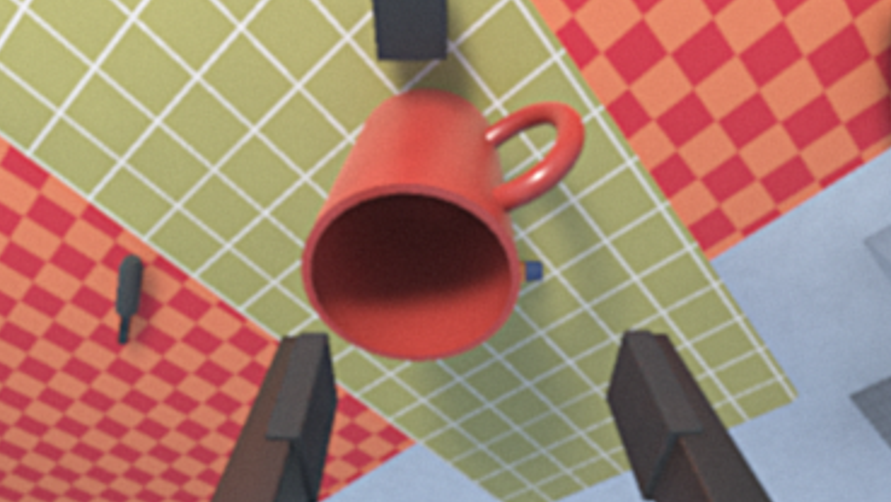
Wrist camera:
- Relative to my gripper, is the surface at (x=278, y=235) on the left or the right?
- left
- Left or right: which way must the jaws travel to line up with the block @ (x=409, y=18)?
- left
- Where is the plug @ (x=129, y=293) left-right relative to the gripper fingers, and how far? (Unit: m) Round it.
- 0.19 metres left
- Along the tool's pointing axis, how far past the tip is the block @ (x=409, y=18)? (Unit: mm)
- ~120 millimetres
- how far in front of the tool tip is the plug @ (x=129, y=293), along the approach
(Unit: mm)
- ~143 millimetres
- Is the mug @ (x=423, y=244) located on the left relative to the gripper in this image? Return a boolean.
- true
